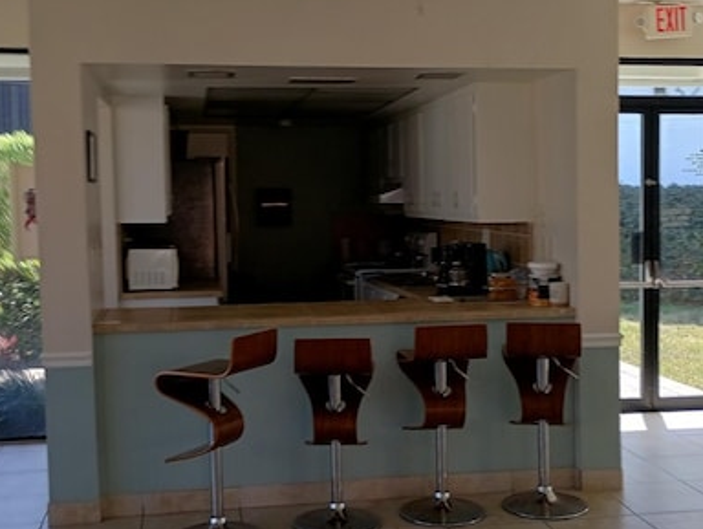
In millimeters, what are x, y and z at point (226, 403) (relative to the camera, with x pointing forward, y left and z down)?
(4103, 548, 607)

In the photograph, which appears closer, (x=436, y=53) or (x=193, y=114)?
(x=436, y=53)

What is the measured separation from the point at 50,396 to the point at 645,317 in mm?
3931

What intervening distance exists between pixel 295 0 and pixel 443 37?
2.43ft

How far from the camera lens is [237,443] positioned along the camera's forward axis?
181 inches

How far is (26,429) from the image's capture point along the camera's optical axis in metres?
5.95

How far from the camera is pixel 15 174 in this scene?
5.23 m

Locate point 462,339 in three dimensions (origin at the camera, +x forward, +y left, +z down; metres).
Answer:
(4.26, -0.50, 0.34)

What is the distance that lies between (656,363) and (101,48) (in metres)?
4.21

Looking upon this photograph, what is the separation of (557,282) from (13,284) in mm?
3374

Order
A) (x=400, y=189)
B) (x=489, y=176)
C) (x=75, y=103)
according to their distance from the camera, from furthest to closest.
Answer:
(x=400, y=189)
(x=489, y=176)
(x=75, y=103)

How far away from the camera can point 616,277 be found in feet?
15.6

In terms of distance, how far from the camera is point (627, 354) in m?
6.44

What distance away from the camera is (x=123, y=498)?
4543 millimetres

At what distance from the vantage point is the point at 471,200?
5.23 meters

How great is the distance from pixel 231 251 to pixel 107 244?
241cm

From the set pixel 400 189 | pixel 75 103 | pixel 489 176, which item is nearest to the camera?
pixel 75 103

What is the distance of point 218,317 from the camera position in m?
4.59

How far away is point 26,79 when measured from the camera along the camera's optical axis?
579 centimetres

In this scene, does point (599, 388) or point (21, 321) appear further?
point (21, 321)

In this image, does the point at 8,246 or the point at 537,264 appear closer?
the point at 537,264

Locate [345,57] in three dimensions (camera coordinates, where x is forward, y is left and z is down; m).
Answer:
(4.49, 0.03, -1.00)

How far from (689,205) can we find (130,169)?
3716mm
